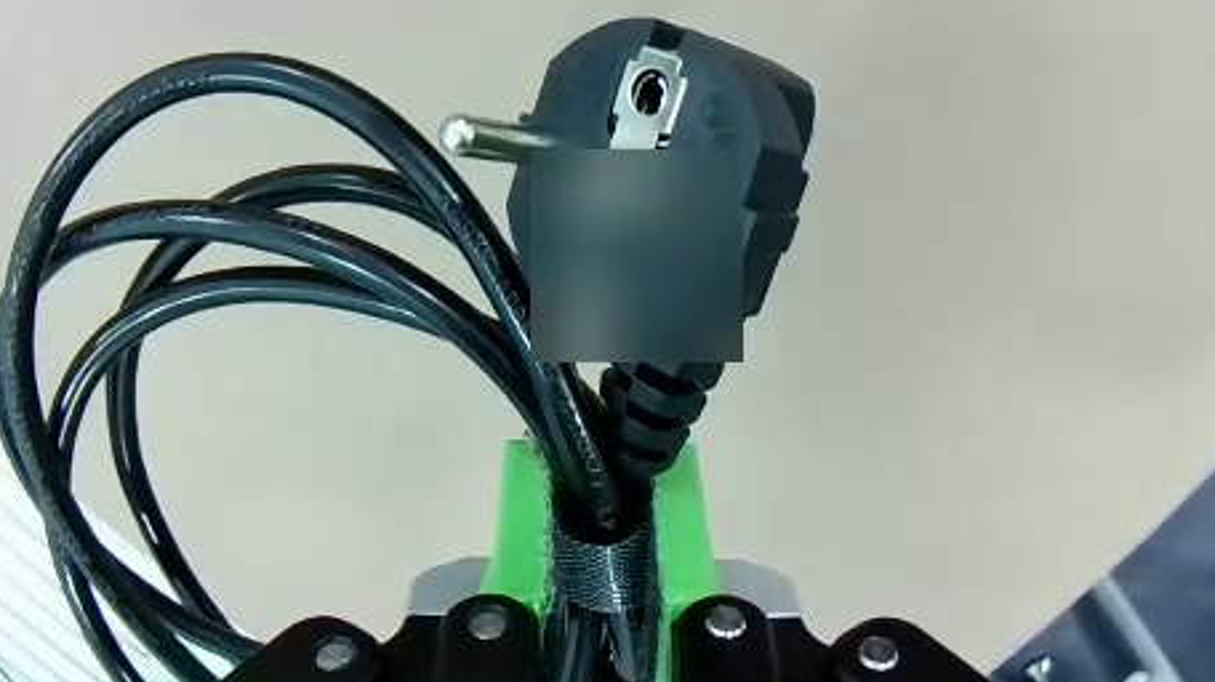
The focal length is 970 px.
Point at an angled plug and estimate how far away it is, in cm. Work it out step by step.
Position in the image: (667, 179)
Edges: (616, 364), (634, 21)
Apparent span = sqrt((634 - 616)^2 + (364 - 21)^2) = 343 px
Physical span ≈ 3.9 cm
Distance from the camera = focal length * physical span / apparent span = 970 * 3.9 / 343 = 11.0 cm
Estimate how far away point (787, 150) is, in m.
0.102
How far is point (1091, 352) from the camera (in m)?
0.392
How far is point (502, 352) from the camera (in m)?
0.134
